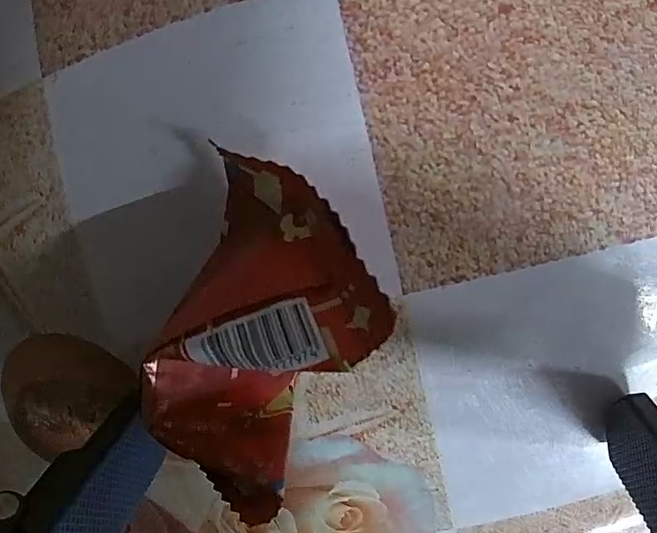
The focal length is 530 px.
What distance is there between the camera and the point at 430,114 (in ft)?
0.362

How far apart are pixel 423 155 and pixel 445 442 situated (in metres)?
0.074

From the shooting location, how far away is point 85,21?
0.112m

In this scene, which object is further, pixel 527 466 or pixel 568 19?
pixel 527 466

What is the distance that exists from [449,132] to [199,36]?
0.062 m

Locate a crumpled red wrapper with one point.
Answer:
(268, 309)

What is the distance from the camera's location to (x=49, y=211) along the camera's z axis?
0.413 ft

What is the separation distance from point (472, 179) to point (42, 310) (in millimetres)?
119

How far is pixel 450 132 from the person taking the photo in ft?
0.365

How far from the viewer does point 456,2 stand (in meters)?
0.103

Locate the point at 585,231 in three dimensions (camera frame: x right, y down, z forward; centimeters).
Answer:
(6.0, -0.8, 11.2)

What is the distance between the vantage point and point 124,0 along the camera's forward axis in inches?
4.31

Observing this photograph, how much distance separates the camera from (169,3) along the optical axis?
0.357ft

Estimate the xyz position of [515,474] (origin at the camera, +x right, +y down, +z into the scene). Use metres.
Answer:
(0.051, 0.059, 0.132)

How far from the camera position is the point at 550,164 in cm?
11.0

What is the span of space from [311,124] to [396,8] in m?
0.032
